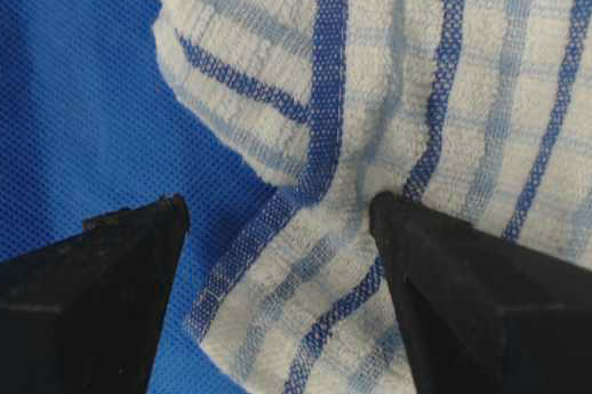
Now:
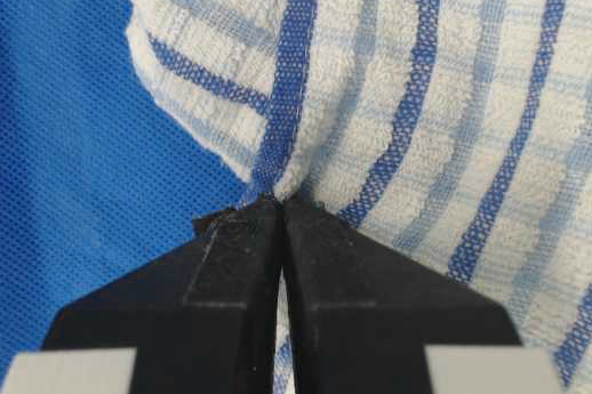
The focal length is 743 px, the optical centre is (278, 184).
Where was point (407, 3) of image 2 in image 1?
[432, 2]
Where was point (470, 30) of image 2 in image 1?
[495, 25]
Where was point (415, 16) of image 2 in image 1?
[440, 14]
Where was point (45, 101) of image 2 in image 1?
[62, 92]
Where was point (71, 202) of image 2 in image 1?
[87, 194]
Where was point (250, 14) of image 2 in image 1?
[274, 10]
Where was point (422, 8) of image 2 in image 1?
[447, 5]
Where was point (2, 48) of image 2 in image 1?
[20, 39]
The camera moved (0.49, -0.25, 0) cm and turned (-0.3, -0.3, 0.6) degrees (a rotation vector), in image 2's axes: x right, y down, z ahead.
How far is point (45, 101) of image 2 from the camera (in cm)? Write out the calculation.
Same point in image 1: (62, 92)
Lens distortion: small
Without the rotation = (62, 92) rotated by (0.3, 0.3, -0.6) degrees = (65, 90)
Parallax in x = 65 - 45 = 20 px
Pixels from centre = 65 - 278 = -213 px
Depth = (focal length * move right - pixels from centre * move ahead) / parallax = (743 * 0.49 - (-213) * 0) / 20 = (364.07 - 0) / 20 = 364.07 / 20 = 18.2 cm
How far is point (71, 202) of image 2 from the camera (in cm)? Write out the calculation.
Same point in image 1: (87, 194)
Lens distortion: small
Without the rotation = (87, 194) rotated by (0.3, 0.3, -0.6) degrees = (91, 192)
Parallax in x = 91 - 71 = 20 px
Pixels from centre = 91 - 278 = -187 px
Depth = (focal length * move right - pixels from centre * move ahead) / parallax = (743 * 0.49 - (-187) * 0) / 20 = (364.07 - 0) / 20 = 364.07 / 20 = 18.2 cm
